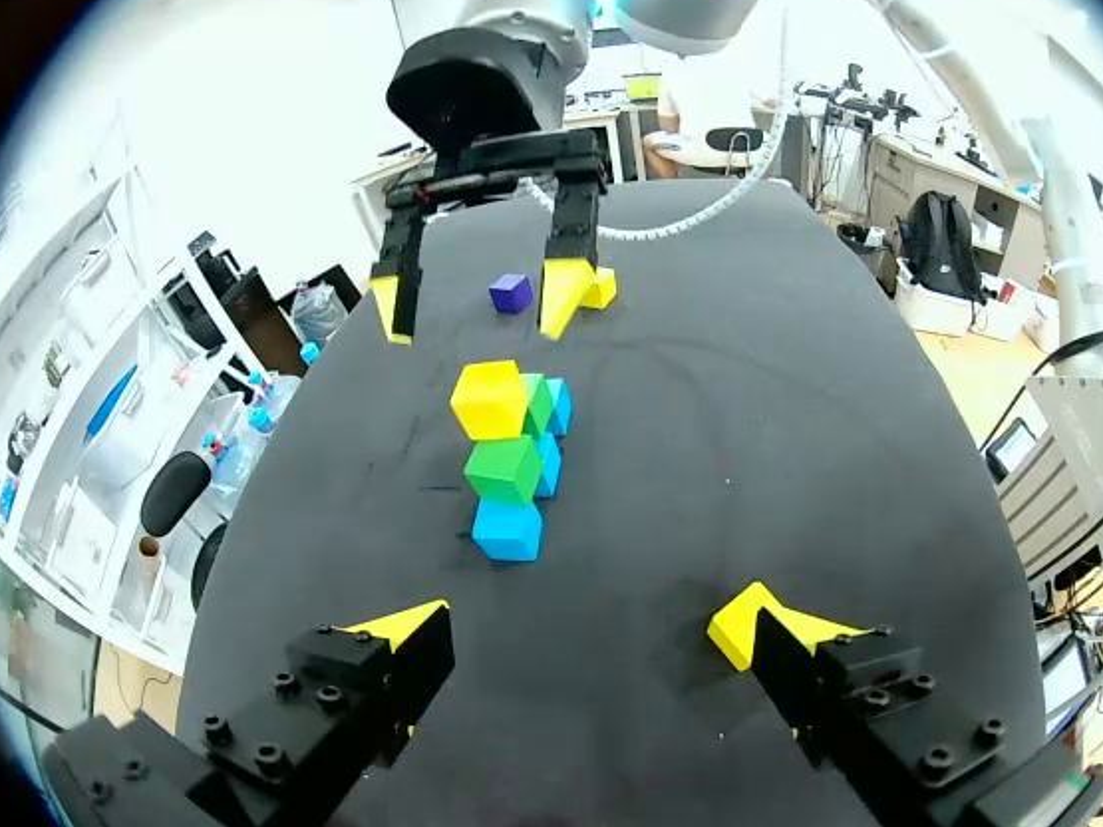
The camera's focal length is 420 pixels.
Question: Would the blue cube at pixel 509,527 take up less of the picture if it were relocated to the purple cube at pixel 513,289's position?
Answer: Yes

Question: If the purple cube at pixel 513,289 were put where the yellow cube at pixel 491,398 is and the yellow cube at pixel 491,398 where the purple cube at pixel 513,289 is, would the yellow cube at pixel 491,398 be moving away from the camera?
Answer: Yes

